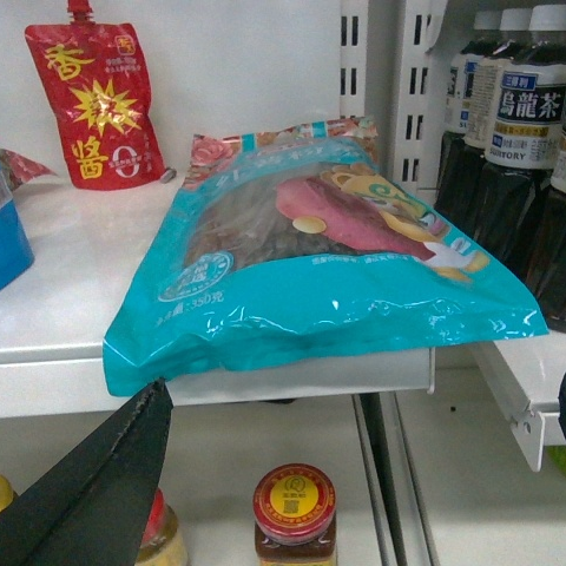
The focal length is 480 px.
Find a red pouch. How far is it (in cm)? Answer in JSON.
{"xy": [90, 64], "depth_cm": 43.5}
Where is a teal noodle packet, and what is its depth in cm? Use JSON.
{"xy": [297, 256], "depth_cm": 24.4}
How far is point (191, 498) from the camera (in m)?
0.522
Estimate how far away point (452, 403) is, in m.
0.647
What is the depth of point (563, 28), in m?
0.327
